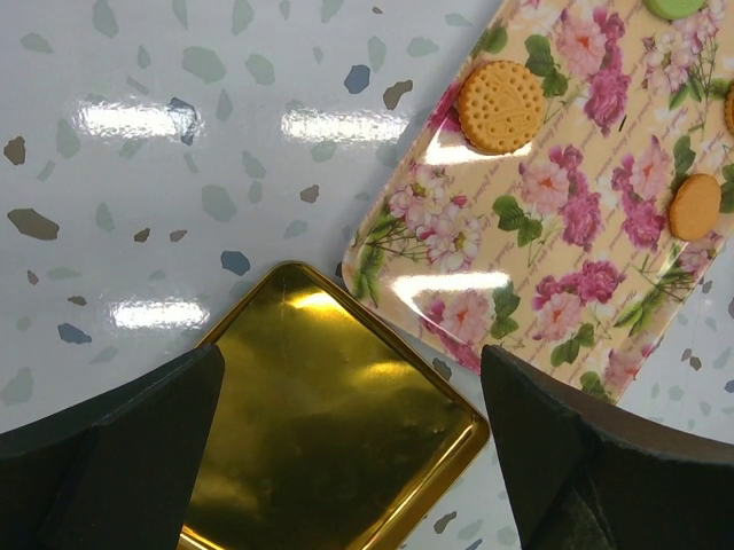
Pulling the floral tray at (539, 251) to centre it in the picture: is the leading edge its right or left side?
=> Left.
Suppose a fan blew on the orange cookie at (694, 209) from the side that faces the centre of the picture. Which way would it get pushed, left or right?
=> Right.
